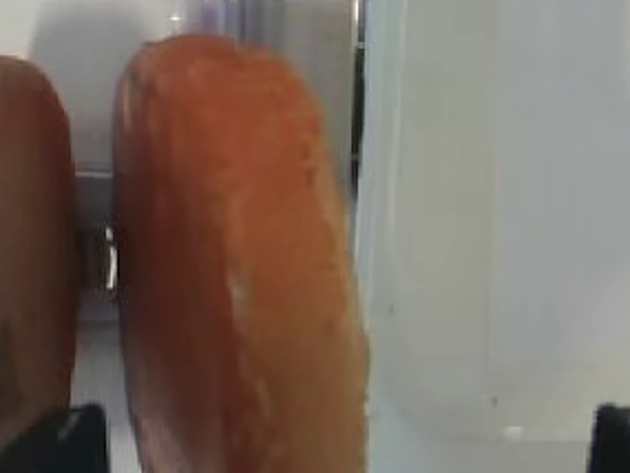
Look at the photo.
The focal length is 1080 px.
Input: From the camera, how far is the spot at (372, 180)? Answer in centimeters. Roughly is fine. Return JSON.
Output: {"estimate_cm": 22}
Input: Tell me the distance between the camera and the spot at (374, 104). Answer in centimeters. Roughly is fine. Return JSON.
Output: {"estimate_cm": 22}
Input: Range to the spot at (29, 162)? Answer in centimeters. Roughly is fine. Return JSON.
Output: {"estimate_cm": 17}
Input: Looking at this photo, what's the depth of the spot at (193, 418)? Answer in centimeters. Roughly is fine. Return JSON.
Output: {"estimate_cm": 16}
